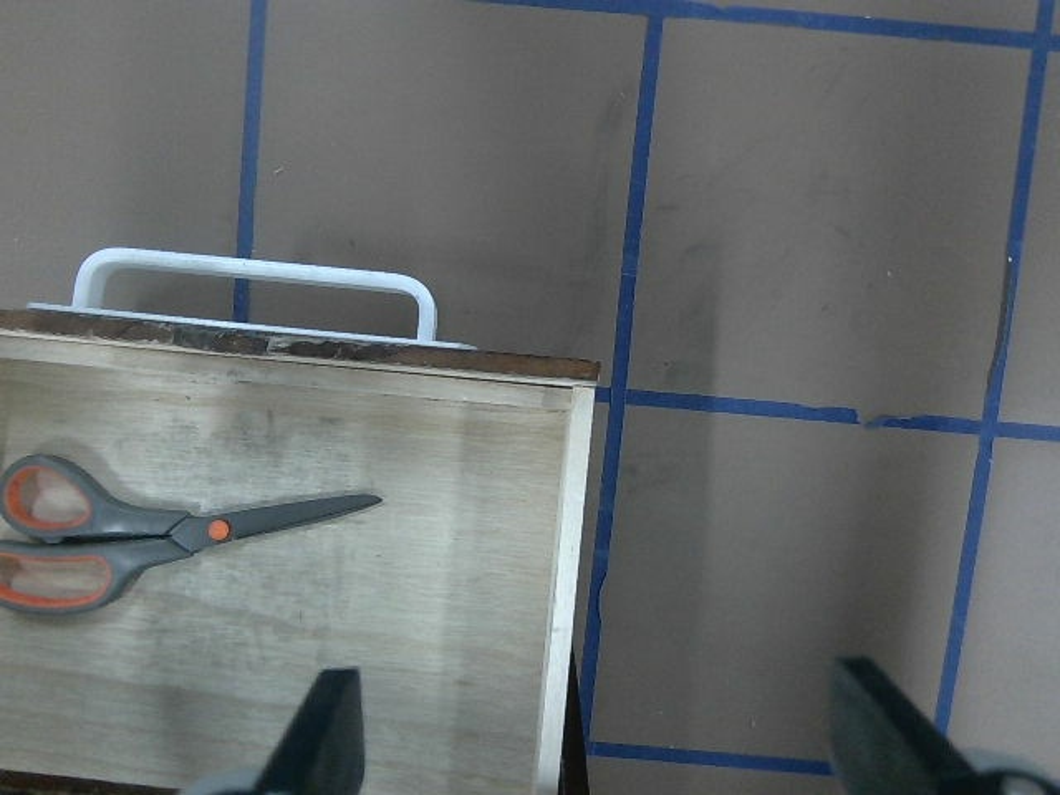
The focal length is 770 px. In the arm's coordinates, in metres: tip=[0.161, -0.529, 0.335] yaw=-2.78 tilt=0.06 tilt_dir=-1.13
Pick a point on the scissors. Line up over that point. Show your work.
Scissors: pixel (101, 539)
Going straight down, the gripper lands at: (567, 516)
Gap right in the picture ≈ -0.227 m
Gap up in the picture ≈ -0.013 m
Picture right, in the arm's axes = (cos(yaw), sin(yaw)) = (cos(-2.78), sin(-2.78)) = (-0.935, -0.354)
Picture up, in the arm's axes = (-sin(yaw), cos(yaw)) = (0.354, -0.935)
Move = gap right * picture right + gap up * picture up = -0.227 * (-0.935, -0.354) + (-0.013) * (0.354, -0.935) = (0.208, 0.093) m
Target = tip + move = (0.161, -0.529) + (0.208, 0.093) = (0.369, -0.436) m
Distance to move = sqrt(0.208^2 + 0.093^2) = 0.228 m
Lined up to begin with (within 0.02 m)? 0.228 >= 0.02, so no
